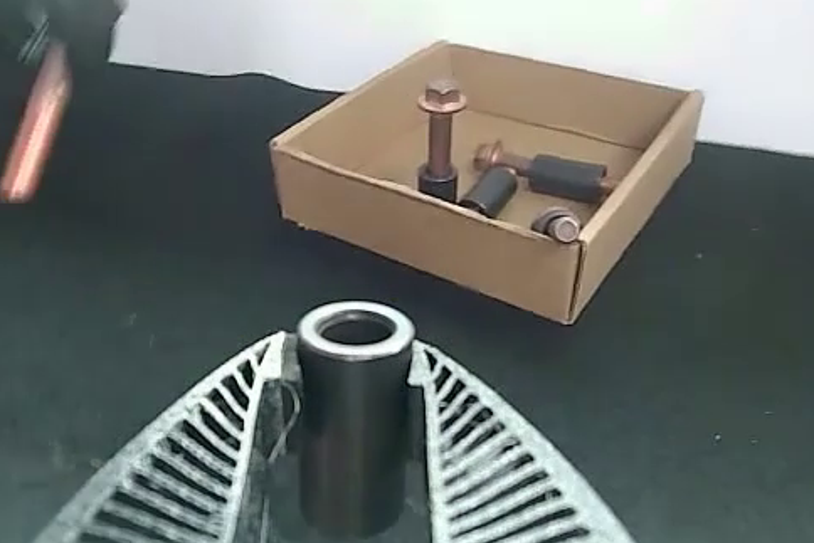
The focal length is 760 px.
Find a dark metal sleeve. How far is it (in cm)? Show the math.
Pixel: (352, 417)
Edges: (355, 301), (355, 537)
Size in pixels = 537 - 301 = 236 px
Physical size: about 4.0 cm
Depth = focal length * physical size / size in pixels = 760 * 4.0 / 236 = 12.9 cm
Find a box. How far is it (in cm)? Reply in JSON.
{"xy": [498, 175], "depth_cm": 35.5}
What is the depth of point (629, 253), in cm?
34.4
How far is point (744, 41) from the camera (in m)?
0.39
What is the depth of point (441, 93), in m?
0.30
